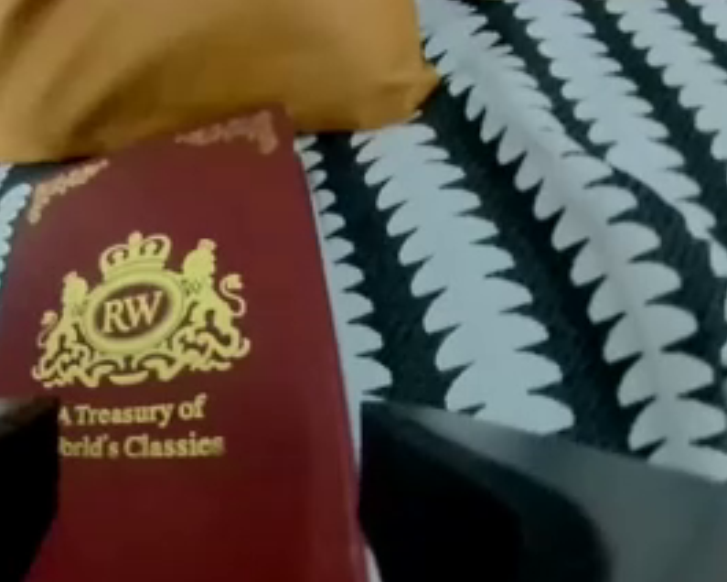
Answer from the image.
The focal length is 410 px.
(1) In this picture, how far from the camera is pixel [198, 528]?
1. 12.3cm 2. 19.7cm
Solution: 1.
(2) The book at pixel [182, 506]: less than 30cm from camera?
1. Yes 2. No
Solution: 1.
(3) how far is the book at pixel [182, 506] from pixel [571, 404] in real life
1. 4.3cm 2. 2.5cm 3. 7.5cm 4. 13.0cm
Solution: 4.
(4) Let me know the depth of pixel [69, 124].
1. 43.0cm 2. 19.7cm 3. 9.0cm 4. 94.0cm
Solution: 2.
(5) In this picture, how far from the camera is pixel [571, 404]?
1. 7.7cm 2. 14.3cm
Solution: 2.
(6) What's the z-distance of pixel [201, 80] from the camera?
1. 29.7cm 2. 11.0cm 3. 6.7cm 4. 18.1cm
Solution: 4.
